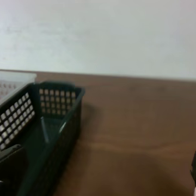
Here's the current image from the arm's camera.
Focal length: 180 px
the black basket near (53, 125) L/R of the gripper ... Left
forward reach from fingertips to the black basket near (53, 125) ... 24.8 centimetres
